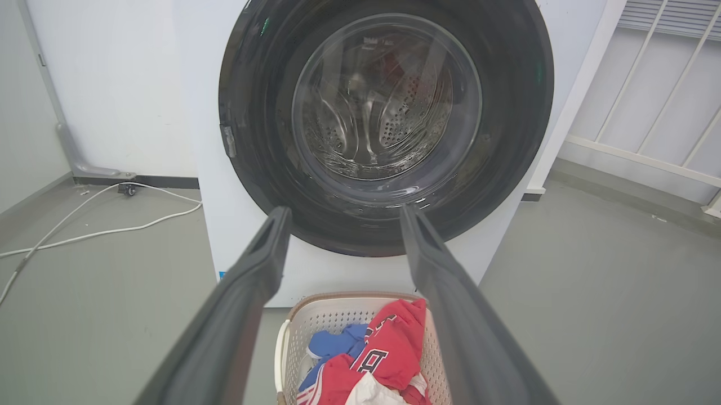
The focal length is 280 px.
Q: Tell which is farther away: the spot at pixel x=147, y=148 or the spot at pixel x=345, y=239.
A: the spot at pixel x=147, y=148
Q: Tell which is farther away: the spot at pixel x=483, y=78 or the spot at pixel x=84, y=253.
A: the spot at pixel x=84, y=253
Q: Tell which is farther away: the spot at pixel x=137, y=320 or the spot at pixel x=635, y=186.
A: the spot at pixel x=635, y=186
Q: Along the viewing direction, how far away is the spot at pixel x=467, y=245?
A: 0.59 m
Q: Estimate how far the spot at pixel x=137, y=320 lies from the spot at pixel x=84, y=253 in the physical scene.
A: 0.34 m
